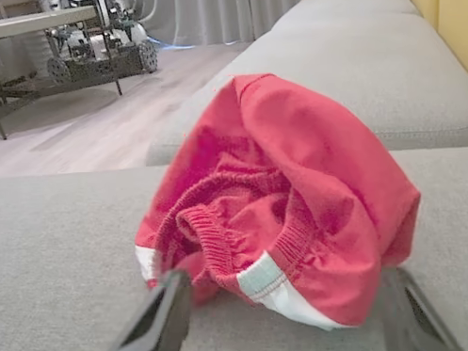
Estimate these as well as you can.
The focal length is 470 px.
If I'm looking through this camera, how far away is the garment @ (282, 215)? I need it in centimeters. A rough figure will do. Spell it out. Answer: Twenty-seven centimetres.
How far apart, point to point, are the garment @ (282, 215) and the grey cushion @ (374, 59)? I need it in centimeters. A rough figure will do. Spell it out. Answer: Seventy-three centimetres.
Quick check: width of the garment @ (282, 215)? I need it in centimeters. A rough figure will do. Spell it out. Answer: Eleven centimetres.
